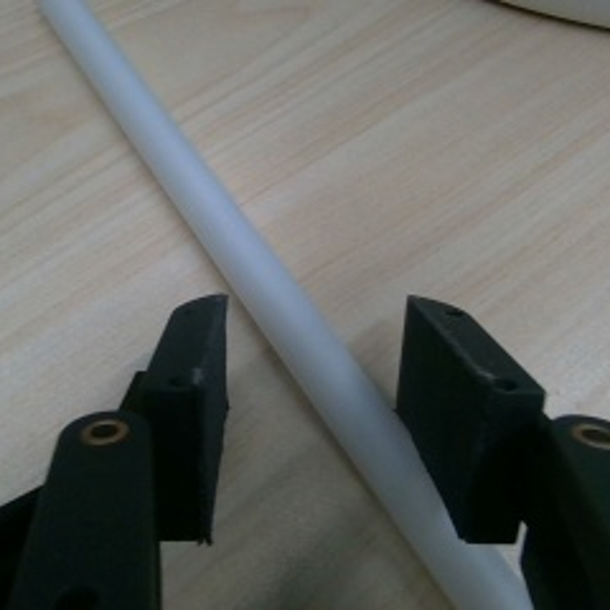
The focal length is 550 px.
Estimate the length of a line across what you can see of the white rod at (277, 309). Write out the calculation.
Actual size ~ 1.1 cm
Edges: (258, 324), (300, 292)
Size in pixels = sqrt((300 - 258)**2 + (324 - 292)**2) = 53 px
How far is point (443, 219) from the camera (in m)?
0.134
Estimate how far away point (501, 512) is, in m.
0.074
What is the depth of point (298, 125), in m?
0.147
